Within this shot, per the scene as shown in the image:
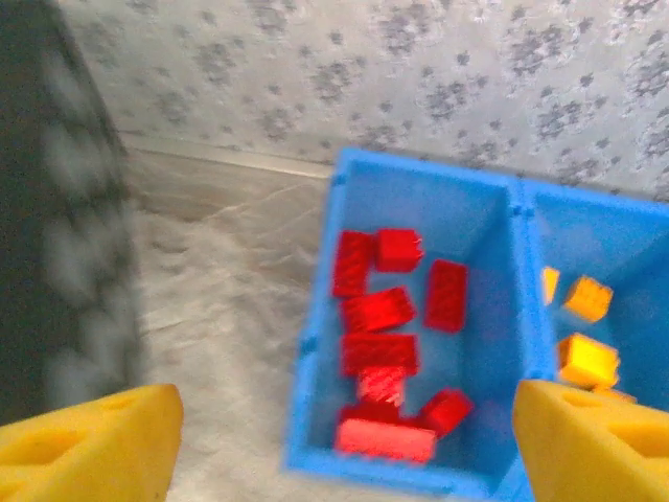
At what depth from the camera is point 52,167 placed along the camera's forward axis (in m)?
0.24

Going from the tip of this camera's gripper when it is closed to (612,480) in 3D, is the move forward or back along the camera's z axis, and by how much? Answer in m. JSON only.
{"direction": "back", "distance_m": 0.032}

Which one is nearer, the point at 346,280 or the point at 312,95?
the point at 346,280

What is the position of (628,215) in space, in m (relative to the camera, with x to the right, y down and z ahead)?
(0.244, -0.030, 0.342)

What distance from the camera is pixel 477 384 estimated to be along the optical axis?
326 mm

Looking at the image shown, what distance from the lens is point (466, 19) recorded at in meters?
0.34

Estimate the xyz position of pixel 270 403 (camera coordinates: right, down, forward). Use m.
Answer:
(-0.057, 0.125, 0.339)

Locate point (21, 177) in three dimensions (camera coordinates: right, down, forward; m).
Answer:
(-0.170, -0.040, 0.217)

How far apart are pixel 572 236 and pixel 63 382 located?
0.39 meters

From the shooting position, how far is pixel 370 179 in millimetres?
351

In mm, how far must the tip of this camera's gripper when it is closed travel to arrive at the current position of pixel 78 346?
186

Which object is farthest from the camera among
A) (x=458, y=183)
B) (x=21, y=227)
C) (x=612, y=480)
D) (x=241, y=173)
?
(x=241, y=173)

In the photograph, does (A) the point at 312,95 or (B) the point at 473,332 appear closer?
(B) the point at 473,332

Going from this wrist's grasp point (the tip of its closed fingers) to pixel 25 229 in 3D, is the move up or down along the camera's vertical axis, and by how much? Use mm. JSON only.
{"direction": "up", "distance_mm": 46}

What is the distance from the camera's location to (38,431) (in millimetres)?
70

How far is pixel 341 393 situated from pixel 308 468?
0.267ft

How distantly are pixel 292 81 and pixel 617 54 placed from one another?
294 mm

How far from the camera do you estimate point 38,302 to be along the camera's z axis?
0.603ft

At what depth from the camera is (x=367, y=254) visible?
396mm

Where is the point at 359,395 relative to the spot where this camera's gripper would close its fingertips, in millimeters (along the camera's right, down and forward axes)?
(15, 86, 251)

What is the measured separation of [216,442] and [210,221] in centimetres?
21.4

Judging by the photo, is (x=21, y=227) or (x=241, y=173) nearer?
(x=21, y=227)

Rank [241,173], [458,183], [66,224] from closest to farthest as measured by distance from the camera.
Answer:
[66,224], [458,183], [241,173]

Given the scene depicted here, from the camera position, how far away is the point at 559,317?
0.40 m

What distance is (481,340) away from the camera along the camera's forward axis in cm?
33.6

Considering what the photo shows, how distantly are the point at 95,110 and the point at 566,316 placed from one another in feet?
1.60

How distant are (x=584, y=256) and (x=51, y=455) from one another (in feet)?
1.40
